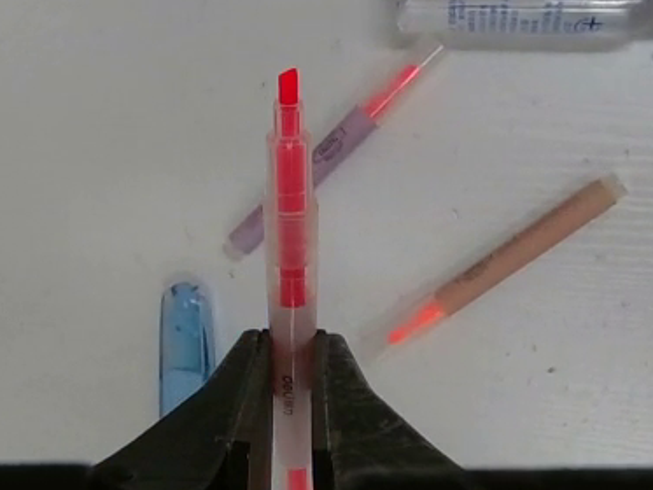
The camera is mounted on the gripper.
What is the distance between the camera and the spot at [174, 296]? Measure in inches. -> approximately 11.5 inches
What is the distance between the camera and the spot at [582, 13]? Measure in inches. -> approximately 9.3 inches
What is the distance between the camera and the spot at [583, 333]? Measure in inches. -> approximately 10.5 inches
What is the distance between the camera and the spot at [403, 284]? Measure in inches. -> approximately 11.0 inches
